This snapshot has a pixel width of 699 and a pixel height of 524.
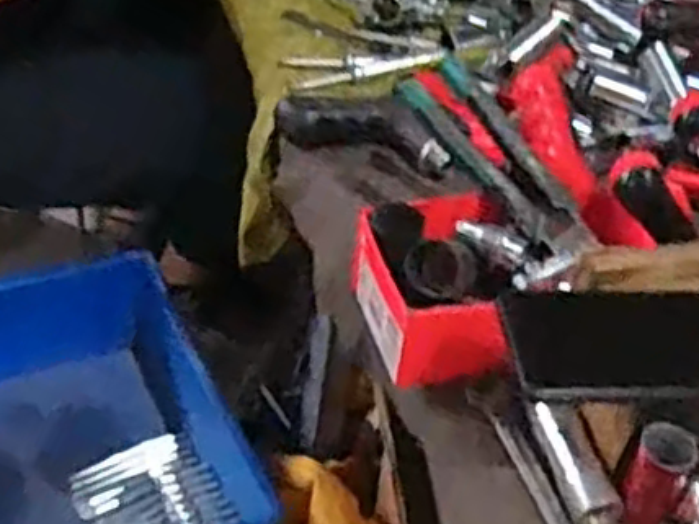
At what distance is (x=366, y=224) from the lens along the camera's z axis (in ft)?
2.037

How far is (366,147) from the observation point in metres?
0.773

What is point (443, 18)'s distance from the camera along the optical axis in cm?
93.7

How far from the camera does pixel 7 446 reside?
1061 mm

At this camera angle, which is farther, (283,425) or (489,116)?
(283,425)

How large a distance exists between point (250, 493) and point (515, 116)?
470mm

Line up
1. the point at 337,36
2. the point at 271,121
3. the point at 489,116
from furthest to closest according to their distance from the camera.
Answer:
1. the point at 337,36
2. the point at 271,121
3. the point at 489,116

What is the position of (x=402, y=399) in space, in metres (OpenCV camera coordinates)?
(0.033, 0.084, 0.592)

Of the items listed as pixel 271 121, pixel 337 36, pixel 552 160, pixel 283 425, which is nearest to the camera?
pixel 552 160

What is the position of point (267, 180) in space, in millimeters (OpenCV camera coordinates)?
(-68, -68, 828)

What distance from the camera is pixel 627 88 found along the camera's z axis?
32.61 inches

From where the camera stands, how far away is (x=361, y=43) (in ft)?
2.951

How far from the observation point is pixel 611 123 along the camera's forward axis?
0.827 meters

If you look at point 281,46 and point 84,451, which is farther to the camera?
point 84,451

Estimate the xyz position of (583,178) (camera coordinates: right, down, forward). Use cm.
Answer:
(17.6, -6.3, 72.1)

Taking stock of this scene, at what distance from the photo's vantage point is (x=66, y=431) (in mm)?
1095

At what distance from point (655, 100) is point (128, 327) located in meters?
0.667

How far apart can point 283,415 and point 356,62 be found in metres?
0.523

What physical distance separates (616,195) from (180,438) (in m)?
0.623

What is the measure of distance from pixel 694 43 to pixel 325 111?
1.121ft

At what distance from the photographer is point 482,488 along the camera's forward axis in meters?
0.545

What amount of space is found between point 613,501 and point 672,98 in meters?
0.414

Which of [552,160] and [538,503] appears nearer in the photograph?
[538,503]
